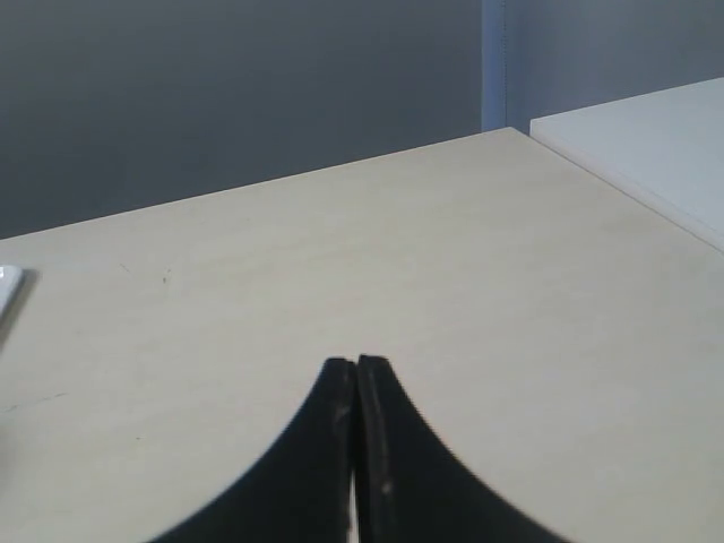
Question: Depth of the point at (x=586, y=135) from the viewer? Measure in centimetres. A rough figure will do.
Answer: About 65 cm.

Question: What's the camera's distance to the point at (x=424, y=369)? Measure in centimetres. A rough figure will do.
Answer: About 38 cm.

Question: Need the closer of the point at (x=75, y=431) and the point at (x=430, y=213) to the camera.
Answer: The point at (x=75, y=431).

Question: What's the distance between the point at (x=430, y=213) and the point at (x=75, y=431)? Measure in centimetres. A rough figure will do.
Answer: About 36 cm.

